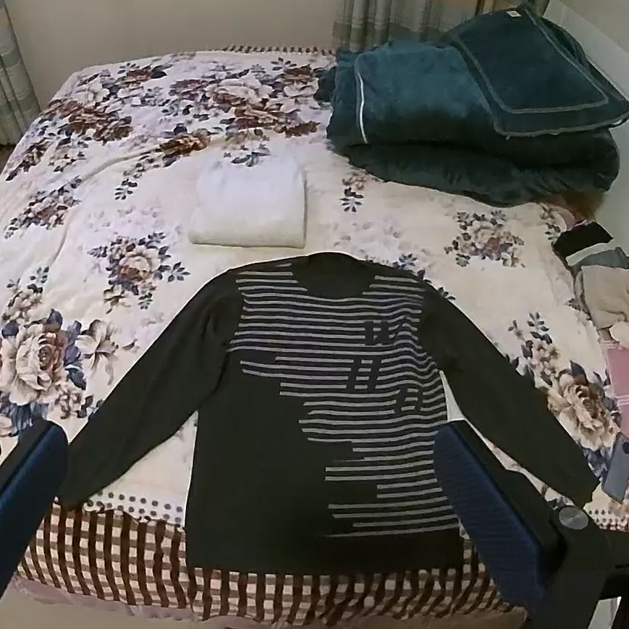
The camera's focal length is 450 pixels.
Would the phone get closer to the centre if the camera's view shifted left?
=> No.
If the phone were nudged toward the picture's centre line, which way would it travel, right or left?
=> Left.
